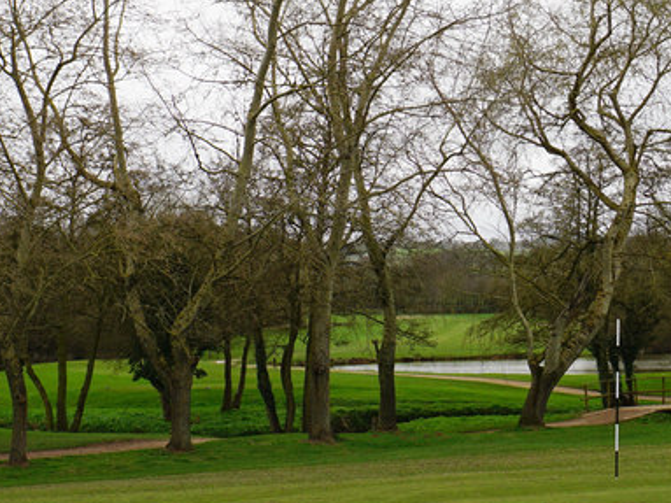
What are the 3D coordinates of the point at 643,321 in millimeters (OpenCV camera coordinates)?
(14030, 3218, 52534)

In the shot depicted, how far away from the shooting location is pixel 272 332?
181 feet

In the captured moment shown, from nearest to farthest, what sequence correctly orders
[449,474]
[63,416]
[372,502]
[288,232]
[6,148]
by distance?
[372,502]
[449,474]
[6,148]
[288,232]
[63,416]

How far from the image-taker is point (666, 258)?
3743 centimetres

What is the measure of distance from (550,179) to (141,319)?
15560mm

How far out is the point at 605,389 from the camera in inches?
2024

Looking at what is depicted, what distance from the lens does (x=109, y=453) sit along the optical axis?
32.5 metres

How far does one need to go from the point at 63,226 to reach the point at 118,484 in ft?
30.0

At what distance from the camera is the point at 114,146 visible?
31492 mm

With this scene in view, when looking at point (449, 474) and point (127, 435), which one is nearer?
point (449, 474)

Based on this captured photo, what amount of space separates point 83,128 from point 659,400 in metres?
38.6

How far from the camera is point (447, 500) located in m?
18.4

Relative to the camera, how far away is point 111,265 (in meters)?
31.3

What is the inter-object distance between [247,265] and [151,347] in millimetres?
3739

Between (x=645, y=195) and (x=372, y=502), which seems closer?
(x=372, y=502)

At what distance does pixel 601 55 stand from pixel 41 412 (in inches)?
1231

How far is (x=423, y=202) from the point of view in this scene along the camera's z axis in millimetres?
38352

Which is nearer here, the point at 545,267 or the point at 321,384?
the point at 321,384

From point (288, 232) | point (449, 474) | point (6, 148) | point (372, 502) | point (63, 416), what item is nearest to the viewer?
point (372, 502)

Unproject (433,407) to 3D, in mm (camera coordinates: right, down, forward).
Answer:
(4416, 7136, 51721)

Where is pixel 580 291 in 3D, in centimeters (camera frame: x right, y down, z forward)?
(802, 133, 3767)

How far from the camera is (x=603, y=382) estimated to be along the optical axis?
52.2 metres

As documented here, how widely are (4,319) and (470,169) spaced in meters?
15.8
